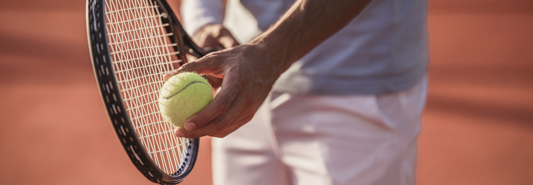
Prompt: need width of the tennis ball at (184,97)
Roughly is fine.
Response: 7 cm

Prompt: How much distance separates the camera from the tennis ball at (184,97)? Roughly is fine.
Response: 52 cm

